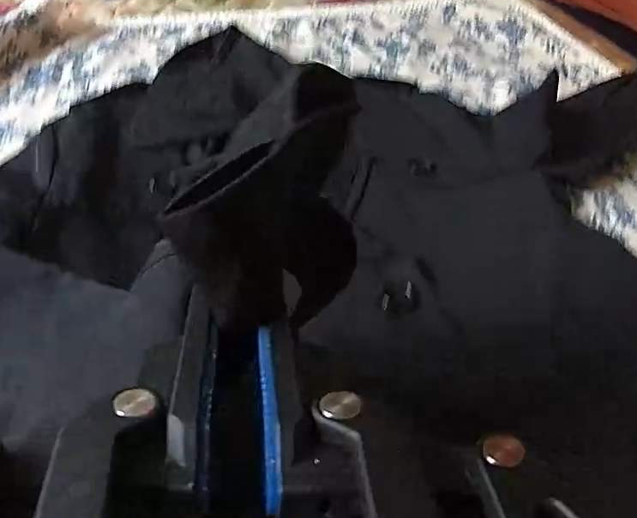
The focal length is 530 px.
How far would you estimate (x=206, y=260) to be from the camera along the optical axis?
0.337ft

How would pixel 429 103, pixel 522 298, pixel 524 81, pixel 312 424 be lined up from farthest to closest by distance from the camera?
pixel 524 81 → pixel 429 103 → pixel 522 298 → pixel 312 424

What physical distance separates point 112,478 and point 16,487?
0.058 ft

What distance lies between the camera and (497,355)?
307 millimetres

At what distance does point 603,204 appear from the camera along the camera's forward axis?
1.559 ft

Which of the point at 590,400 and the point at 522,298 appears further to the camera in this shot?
the point at 522,298

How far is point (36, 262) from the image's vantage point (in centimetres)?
27.6

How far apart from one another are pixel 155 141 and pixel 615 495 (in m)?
0.42

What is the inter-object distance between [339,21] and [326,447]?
73.3cm

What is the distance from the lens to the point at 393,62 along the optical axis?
634 mm

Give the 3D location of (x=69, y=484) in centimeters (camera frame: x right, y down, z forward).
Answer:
(-3.2, 3.2, 6.2)

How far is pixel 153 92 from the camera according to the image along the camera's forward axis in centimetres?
45.1

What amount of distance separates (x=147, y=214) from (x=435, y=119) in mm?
294

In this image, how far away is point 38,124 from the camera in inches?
17.04

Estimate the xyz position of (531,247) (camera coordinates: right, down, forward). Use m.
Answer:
(0.164, -0.004, 0.383)

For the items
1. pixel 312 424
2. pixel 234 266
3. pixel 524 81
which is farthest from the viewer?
pixel 524 81

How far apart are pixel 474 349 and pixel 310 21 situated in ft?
1.83

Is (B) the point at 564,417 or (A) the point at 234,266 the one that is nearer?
(A) the point at 234,266

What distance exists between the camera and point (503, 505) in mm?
67

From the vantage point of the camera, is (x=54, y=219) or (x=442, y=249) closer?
(x=54, y=219)

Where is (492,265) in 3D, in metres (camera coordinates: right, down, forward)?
(0.126, 0.008, 0.370)

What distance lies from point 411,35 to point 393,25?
1.71 inches

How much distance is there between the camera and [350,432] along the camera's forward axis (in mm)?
80
